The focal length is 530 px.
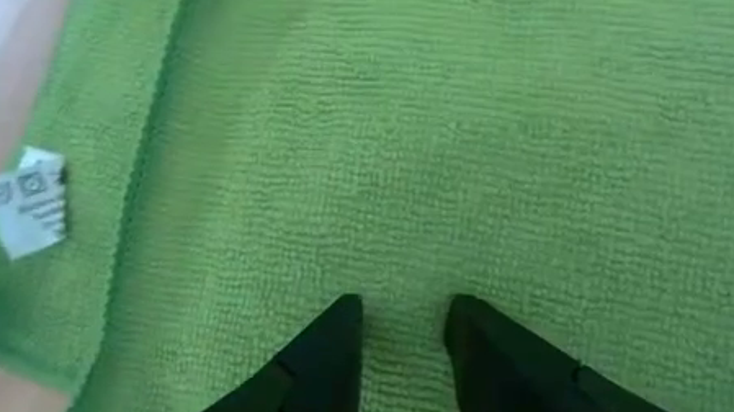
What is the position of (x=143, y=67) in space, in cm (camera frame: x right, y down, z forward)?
(-5.7, -3.5, 13.6)

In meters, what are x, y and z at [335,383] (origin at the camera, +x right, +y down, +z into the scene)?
(-0.004, 0.023, 0.068)

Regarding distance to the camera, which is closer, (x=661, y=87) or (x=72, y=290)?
(x=661, y=87)

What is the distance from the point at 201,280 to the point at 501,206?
69 mm

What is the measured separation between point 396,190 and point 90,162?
79 mm

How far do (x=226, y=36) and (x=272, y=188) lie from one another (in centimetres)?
4.3

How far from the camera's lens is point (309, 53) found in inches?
4.98

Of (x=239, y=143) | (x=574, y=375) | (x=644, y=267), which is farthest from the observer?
(x=239, y=143)

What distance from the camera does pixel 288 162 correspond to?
4.77 inches

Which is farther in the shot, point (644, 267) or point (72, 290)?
point (72, 290)

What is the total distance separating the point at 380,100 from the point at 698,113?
0.065 metres

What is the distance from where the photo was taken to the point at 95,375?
0.122 m

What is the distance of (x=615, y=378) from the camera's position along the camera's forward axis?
0.325ft

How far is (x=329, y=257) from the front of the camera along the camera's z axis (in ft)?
0.378

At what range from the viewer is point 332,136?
4.73 inches

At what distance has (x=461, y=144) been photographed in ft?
0.374

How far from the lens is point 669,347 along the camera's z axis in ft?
0.324

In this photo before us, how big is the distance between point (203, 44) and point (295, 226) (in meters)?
0.055

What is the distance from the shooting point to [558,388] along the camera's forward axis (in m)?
0.065

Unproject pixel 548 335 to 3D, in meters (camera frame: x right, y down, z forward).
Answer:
(0.036, 0.026, 0.103)

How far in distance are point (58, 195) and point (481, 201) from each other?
0.343 ft

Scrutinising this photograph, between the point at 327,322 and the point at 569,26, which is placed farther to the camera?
the point at 569,26

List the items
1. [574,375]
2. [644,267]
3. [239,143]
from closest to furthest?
[574,375] → [644,267] → [239,143]
